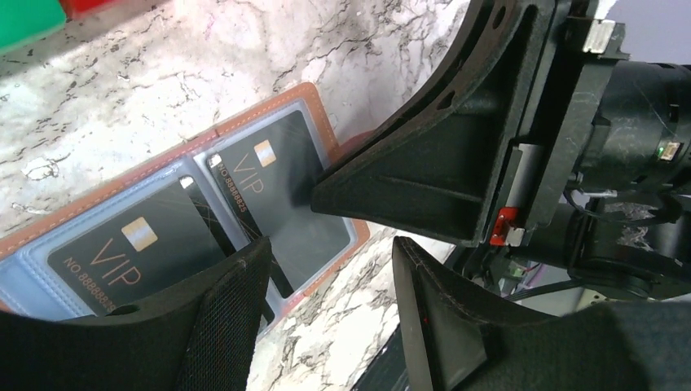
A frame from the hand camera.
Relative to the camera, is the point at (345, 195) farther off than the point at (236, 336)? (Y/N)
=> Y
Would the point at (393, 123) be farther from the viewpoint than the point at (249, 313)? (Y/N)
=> Y
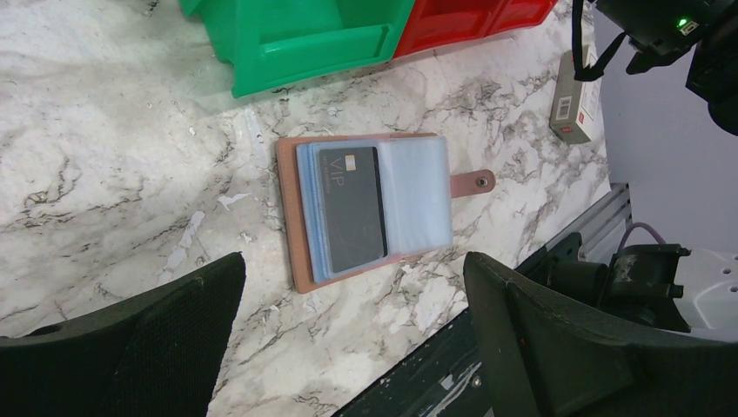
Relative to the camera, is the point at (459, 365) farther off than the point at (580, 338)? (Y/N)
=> Y
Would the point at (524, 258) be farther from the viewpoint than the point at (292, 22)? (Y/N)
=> Y
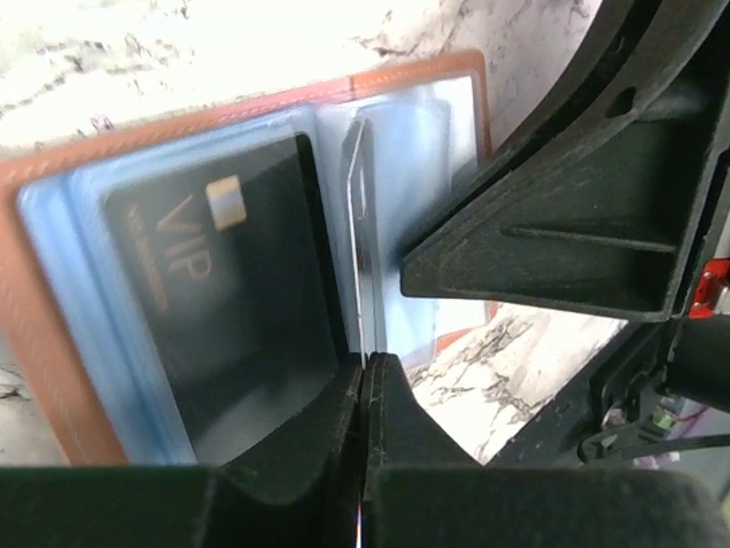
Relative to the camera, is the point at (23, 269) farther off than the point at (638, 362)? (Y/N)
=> N
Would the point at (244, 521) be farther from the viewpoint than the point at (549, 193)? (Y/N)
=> N
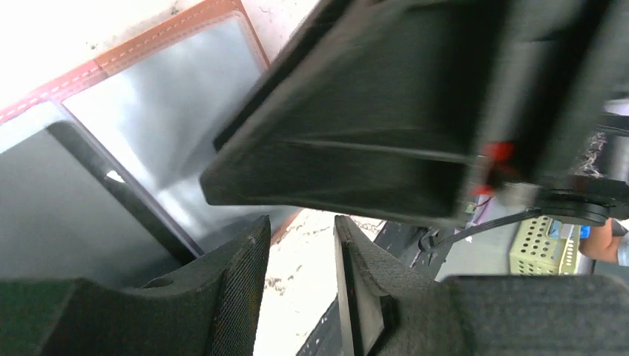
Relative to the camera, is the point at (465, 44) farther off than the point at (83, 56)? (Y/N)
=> N
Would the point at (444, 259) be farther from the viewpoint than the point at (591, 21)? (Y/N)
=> Y
